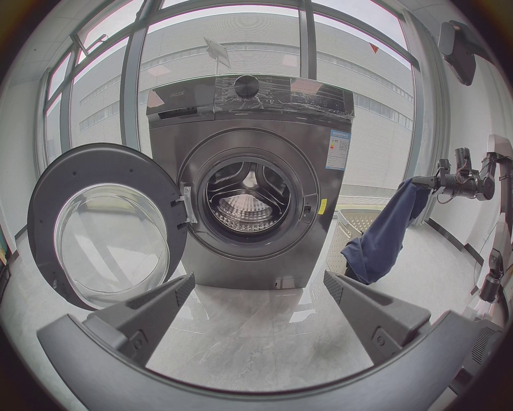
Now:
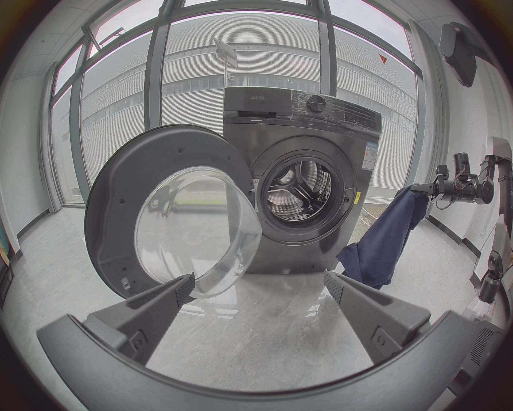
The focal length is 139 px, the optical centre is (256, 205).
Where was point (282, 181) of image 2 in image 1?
[245, 184]
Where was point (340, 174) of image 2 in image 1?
[294, 176]
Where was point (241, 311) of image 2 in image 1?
[190, 326]
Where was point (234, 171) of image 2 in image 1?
[144, 182]
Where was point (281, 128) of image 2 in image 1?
[205, 124]
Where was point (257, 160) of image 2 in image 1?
[185, 165]
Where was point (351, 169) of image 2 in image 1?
[310, 169]
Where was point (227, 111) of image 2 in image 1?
[150, 115]
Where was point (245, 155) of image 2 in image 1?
[172, 160]
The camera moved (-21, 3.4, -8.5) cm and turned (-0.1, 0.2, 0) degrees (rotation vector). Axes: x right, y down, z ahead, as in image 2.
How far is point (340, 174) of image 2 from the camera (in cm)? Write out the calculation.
In image 1: (294, 176)
Lens distortion: too large to triangulate
Depth by eye ≈ 47.0 cm
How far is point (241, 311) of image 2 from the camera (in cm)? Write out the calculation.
In image 1: (190, 326)
Lens distortion: too large to triangulate
Depth by eye ≈ 51.9 cm
